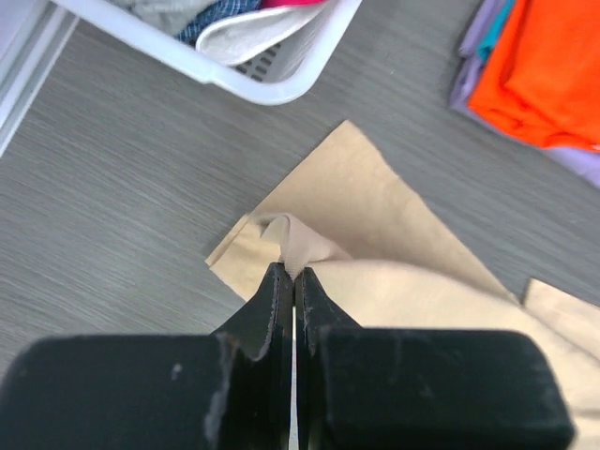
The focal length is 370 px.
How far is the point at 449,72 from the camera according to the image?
366 millimetres

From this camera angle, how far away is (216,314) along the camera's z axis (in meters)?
0.338

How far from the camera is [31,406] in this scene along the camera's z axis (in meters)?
0.030

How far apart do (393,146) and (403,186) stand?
0.040 m

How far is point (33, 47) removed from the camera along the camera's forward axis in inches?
12.62

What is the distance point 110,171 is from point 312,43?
20.8 centimetres

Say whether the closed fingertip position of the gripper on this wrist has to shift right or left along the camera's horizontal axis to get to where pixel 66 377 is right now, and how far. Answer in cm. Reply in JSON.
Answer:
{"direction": "left", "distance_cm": 1.7}

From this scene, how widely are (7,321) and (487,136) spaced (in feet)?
1.576

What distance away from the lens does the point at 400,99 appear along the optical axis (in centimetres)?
36.0

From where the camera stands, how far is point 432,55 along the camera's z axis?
364 mm

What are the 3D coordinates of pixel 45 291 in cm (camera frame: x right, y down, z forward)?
(-22.5, 5.6, 32.0)

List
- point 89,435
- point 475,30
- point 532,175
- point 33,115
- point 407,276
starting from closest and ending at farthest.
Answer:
point 89,435 → point 407,276 → point 33,115 → point 475,30 → point 532,175

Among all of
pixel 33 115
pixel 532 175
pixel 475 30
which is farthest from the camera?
pixel 532 175

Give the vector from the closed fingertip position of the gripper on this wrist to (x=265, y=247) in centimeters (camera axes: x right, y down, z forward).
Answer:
(-2.9, 0.1, 19.2)

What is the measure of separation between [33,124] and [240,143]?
0.593 ft

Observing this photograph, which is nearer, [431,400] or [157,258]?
[431,400]

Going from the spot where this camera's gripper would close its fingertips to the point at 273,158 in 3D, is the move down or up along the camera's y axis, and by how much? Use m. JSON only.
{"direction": "up", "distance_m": 0.082}

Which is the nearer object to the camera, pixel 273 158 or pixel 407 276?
pixel 407 276

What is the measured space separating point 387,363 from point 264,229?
0.306 m

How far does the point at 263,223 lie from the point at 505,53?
0.264m

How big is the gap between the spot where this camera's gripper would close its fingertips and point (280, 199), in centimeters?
20.1

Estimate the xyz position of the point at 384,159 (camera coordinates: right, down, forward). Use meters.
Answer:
(0.082, -0.065, 0.357)

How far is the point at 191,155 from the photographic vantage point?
1.101ft

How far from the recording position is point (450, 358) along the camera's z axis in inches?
1.29

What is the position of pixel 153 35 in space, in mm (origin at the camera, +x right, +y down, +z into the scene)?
(-94, -122, 232)

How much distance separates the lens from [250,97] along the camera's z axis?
240 mm

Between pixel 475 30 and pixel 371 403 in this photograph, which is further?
pixel 475 30
